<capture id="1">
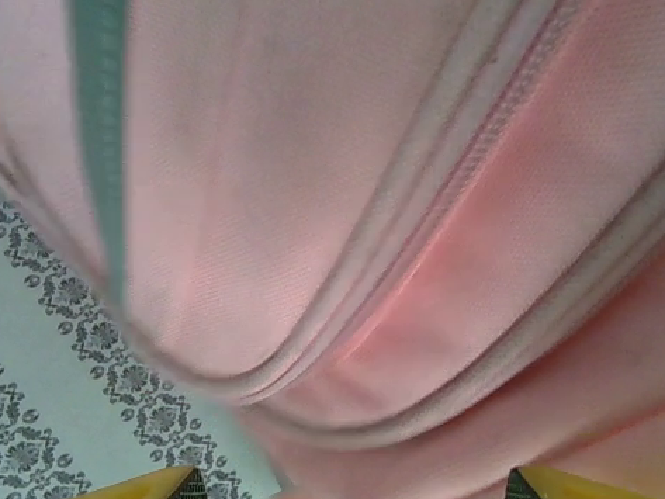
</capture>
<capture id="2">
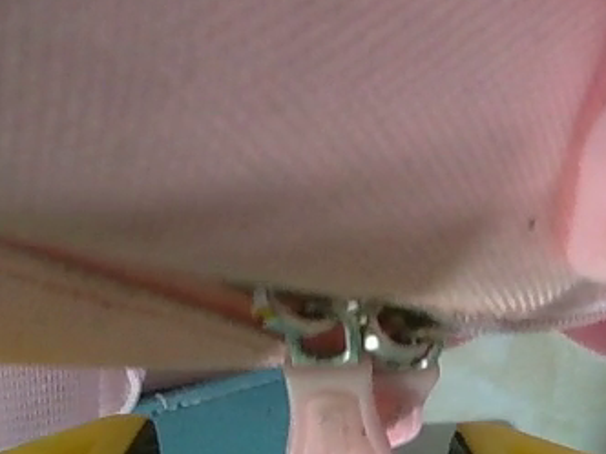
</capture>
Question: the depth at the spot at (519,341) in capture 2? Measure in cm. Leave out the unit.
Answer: 21.7

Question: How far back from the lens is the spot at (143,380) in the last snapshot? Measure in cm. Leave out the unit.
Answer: 17.1

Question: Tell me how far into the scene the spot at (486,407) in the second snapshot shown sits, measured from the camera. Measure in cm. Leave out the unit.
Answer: 21.5

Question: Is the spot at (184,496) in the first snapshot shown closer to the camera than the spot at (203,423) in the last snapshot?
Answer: yes

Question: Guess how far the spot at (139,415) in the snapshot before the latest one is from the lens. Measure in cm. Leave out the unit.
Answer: 63.4

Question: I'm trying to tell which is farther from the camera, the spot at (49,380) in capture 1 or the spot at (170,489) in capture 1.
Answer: spot at (49,380) in capture 1

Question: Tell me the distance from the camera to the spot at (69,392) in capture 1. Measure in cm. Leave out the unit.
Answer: 59.8

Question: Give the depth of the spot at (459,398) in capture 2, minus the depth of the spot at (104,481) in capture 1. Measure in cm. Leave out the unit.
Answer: -39.0

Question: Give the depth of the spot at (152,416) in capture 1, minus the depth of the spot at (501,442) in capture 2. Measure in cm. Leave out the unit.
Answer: 55.6

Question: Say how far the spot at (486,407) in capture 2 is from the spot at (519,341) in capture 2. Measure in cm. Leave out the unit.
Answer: 2.2

